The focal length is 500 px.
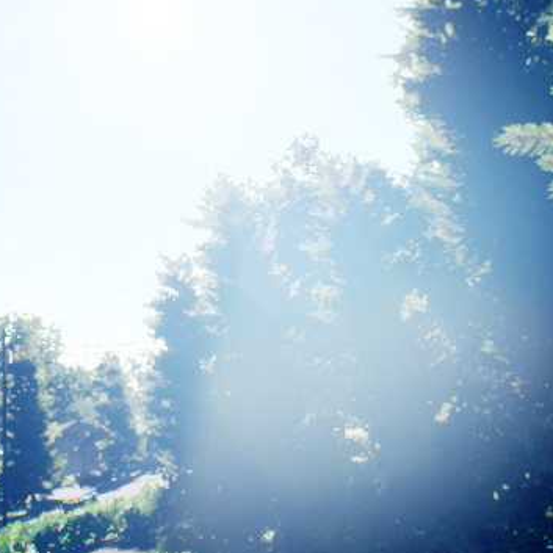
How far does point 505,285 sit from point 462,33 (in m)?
6.99

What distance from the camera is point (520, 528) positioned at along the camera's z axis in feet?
49.6

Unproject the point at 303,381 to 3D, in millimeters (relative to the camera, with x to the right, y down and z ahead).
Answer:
(879, 3491, 18065)

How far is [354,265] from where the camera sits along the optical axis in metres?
16.3

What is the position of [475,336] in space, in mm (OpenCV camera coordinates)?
(4940, 1377, 13056)

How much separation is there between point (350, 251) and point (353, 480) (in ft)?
21.4

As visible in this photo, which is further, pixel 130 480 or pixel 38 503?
pixel 130 480

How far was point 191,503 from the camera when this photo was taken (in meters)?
19.9

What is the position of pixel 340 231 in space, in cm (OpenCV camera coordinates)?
(210, -161, 1665)

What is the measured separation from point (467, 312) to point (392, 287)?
8.39ft

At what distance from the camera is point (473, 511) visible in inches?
533

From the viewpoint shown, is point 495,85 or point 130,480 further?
point 130,480

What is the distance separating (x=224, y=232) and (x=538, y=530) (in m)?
13.8

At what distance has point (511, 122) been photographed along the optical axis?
11.8 metres

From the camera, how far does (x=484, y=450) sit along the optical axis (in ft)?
46.9

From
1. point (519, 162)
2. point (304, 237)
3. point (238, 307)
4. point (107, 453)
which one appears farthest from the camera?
point (107, 453)

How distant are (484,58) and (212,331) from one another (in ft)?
43.4

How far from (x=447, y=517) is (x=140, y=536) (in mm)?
18808

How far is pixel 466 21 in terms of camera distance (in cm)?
1302

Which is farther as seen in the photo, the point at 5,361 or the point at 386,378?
the point at 5,361

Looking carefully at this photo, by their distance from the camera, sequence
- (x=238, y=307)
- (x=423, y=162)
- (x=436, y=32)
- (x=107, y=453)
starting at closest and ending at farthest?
(x=423, y=162), (x=436, y=32), (x=238, y=307), (x=107, y=453)

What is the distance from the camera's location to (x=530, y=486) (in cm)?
1195

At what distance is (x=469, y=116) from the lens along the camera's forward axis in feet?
44.2
